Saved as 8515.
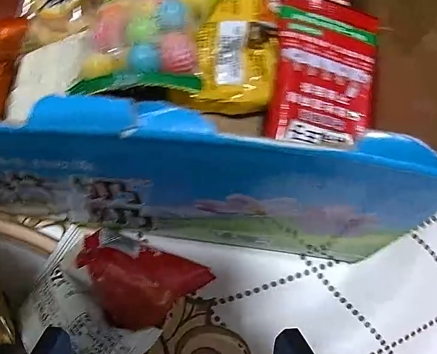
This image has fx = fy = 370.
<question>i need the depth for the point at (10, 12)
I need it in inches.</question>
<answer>Its depth is about 9.5 in.</answer>
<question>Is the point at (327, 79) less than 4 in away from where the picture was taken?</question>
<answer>no</answer>
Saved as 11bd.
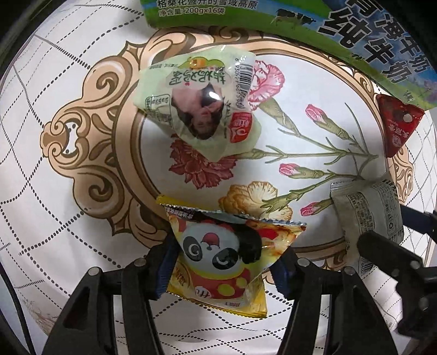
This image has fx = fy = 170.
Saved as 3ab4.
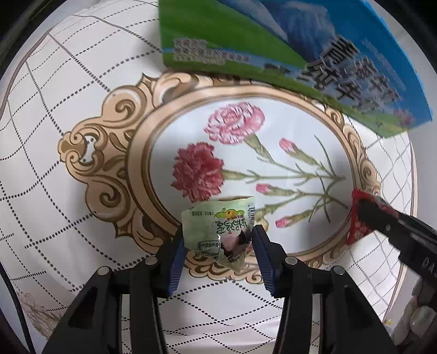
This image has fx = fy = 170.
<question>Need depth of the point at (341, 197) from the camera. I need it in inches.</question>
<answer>The point at (341, 197) sits about 6.3 in away.</answer>
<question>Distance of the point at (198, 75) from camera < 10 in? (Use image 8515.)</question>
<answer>yes</answer>
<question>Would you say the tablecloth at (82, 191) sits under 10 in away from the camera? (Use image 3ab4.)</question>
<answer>yes</answer>
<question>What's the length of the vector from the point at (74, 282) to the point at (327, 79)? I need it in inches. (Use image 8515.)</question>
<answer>It comes to 6.7 in.</answer>
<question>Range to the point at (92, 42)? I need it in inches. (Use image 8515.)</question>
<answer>It's 7.3 in away.</answer>
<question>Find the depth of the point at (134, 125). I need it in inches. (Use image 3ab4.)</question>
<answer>About 5.1 in from the camera.</answer>
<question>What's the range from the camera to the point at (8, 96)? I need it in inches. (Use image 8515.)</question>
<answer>Its depth is about 7.8 in.</answer>
